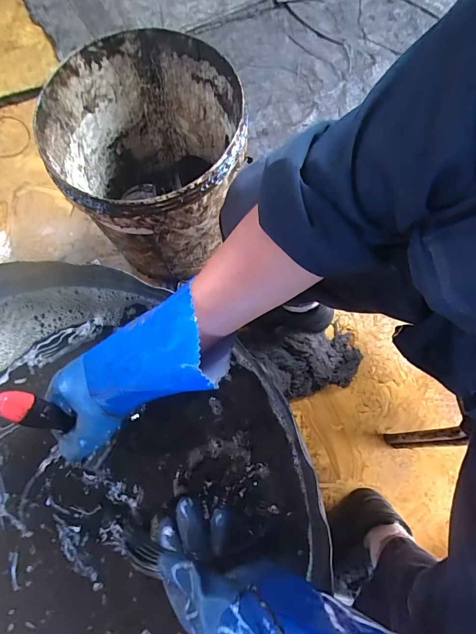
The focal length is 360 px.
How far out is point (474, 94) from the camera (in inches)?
7.03

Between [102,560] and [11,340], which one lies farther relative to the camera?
[11,340]

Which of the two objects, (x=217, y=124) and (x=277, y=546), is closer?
(x=277, y=546)

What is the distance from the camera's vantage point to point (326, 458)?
0.704 meters

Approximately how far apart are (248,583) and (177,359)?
19.6 centimetres

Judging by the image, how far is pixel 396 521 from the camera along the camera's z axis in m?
0.584

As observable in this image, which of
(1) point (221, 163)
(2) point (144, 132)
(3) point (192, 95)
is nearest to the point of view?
(1) point (221, 163)

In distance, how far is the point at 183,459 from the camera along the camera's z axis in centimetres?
42.3

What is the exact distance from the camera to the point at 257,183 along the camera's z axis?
1.137 ft

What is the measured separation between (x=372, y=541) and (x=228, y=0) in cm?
118.6

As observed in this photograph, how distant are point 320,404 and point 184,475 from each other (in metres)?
0.386

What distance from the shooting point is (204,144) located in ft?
2.416

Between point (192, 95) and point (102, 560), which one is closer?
point (102, 560)

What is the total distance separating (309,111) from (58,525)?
90.6 centimetres

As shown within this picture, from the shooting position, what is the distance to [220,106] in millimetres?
632

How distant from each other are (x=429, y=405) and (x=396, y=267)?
0.479 meters

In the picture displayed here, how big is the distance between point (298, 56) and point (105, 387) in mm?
895

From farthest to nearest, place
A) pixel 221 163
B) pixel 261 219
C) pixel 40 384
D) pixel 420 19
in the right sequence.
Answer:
pixel 420 19 → pixel 221 163 → pixel 40 384 → pixel 261 219

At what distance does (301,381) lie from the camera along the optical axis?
71.8cm

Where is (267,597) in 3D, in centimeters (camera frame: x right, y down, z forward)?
(2.4, 22.2, 28.7)

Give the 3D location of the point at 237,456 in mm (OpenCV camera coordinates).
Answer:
(-1, 163, 425)

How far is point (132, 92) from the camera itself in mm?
649

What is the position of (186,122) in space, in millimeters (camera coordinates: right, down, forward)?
(-101, -378, 711)
